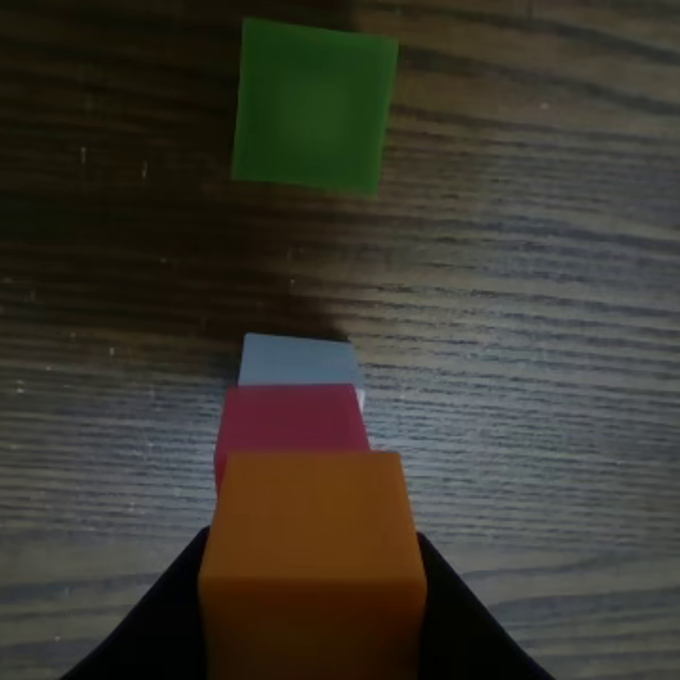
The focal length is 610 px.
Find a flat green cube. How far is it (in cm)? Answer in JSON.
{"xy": [316, 104], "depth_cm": 10.4}
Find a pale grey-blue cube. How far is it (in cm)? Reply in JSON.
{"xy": [293, 356], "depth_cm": 13.8}
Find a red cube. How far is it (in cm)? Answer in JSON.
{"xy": [291, 425], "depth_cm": 11.0}
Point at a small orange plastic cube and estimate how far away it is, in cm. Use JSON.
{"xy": [316, 548], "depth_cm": 7.6}
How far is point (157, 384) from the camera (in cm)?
14.9
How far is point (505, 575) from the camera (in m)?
0.17
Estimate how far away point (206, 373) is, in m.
0.15
